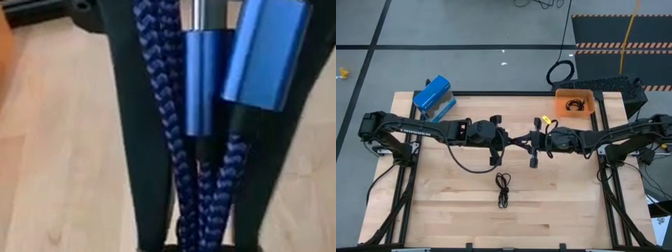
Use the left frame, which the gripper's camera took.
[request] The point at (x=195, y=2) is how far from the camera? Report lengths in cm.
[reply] Estimated at 9.5cm.
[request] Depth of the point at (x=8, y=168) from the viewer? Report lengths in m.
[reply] Roughly 0.426m.
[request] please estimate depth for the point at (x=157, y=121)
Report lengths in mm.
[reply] Around 96mm.
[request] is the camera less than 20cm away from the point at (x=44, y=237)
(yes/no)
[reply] no
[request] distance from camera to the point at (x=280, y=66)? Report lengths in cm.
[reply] The depth is 8.8cm.
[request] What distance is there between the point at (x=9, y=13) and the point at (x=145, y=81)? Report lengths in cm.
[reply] About 48.7cm.
